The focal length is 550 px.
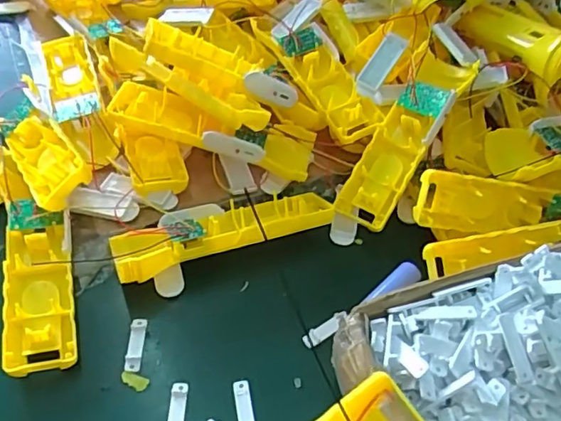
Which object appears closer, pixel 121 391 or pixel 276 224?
pixel 121 391

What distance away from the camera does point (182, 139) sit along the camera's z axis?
441 mm

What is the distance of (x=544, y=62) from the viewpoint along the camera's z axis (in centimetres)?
44.0

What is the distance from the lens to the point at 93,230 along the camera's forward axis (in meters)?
0.421

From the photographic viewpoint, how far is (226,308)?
0.395 m

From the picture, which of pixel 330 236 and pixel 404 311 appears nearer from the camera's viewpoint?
pixel 404 311

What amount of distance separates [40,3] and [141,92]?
253 mm

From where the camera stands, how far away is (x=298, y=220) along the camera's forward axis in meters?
0.417

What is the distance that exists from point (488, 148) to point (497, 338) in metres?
0.194

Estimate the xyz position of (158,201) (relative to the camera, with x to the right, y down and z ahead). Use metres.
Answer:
(-0.096, -0.007, 0.437)

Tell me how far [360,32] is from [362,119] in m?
0.115

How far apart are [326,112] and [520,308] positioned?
0.223 meters

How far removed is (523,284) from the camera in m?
0.323

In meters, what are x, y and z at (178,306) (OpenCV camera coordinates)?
(-0.072, 0.068, 0.394)

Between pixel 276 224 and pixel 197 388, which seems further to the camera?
pixel 276 224

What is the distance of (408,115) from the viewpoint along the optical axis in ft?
1.448

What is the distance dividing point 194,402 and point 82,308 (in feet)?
0.358

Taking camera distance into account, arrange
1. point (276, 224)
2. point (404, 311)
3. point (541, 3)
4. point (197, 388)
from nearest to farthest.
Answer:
point (404, 311) → point (197, 388) → point (276, 224) → point (541, 3)

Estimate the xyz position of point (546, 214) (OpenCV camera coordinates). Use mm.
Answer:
(203, 3, 423)

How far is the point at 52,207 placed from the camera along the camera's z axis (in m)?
0.390

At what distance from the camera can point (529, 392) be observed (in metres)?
0.304

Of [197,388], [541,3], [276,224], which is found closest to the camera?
[197,388]

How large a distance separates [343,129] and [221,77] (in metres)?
0.107
